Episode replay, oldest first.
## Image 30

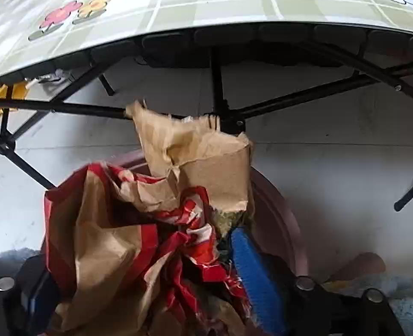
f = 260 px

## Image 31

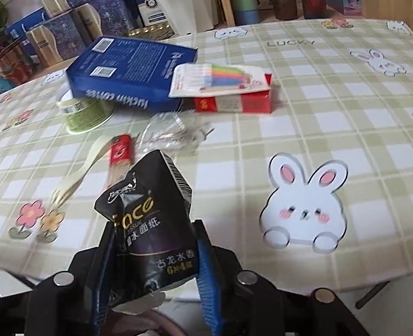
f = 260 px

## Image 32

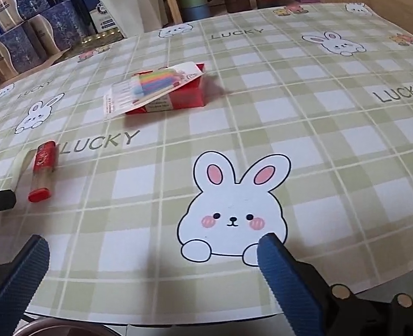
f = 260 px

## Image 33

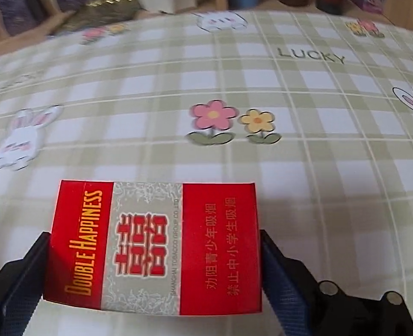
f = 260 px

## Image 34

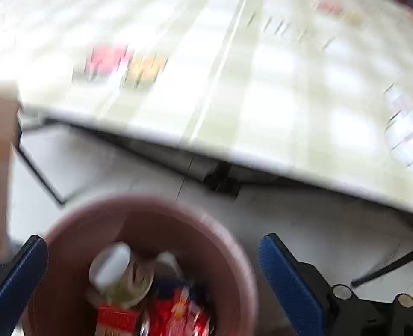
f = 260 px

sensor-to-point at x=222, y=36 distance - 22.5 cm.
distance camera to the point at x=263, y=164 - 15.0 cm.
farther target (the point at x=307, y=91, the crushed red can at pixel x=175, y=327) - The crushed red can at pixel x=175, y=327.
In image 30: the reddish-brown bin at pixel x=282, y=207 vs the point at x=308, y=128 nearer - The reddish-brown bin at pixel x=282, y=207.
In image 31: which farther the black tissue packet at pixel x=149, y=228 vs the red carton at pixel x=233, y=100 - The red carton.
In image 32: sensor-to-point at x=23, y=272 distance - 7.5 cm.
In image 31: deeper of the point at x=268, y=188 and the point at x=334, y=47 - The point at x=334, y=47.
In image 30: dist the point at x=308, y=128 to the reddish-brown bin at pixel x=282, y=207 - 50.3 cm.
